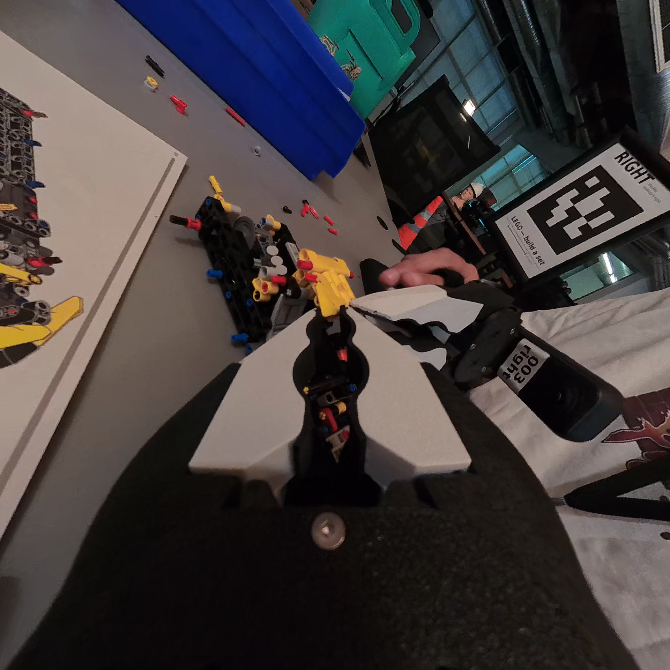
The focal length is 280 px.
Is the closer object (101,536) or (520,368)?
(101,536)

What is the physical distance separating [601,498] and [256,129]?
0.554 meters

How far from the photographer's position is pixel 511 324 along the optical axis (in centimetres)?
22.3

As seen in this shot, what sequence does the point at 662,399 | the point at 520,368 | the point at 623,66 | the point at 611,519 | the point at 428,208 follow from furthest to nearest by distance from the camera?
the point at 623,66 > the point at 428,208 > the point at 662,399 > the point at 611,519 > the point at 520,368

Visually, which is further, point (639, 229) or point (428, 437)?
point (639, 229)

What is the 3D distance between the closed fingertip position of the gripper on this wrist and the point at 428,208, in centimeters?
218.3

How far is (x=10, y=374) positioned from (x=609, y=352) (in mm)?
505

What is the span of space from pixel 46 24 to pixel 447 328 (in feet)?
1.146

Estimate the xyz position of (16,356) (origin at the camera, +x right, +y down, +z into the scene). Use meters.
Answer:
(-0.116, 0.008, 0.102)

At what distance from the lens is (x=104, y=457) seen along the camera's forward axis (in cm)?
10.9

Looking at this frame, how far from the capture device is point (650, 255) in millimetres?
4070

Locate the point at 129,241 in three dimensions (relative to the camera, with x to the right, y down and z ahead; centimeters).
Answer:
(-11.6, -5.3, 15.8)

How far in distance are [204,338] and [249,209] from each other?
15.3cm

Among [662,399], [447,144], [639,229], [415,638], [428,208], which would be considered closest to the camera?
[415,638]

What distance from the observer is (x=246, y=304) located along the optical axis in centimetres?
17.6

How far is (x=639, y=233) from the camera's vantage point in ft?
1.819

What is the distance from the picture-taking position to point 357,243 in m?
0.423

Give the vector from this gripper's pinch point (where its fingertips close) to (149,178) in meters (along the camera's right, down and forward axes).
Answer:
(-0.126, -0.092, 0.038)

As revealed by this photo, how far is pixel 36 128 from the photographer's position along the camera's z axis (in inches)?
5.96

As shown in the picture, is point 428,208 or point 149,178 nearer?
point 149,178

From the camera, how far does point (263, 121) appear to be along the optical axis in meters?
0.348

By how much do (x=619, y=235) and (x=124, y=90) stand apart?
82.7cm

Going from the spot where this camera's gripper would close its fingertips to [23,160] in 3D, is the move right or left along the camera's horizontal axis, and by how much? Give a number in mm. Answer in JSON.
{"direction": "left", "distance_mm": 154}

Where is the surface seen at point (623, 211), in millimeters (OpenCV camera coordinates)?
(593, -253, 577)

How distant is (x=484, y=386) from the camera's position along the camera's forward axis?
41.9cm

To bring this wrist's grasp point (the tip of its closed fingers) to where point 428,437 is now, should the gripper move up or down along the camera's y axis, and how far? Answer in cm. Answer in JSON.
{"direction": "down", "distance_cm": 4.0}

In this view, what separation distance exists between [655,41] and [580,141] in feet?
9.719
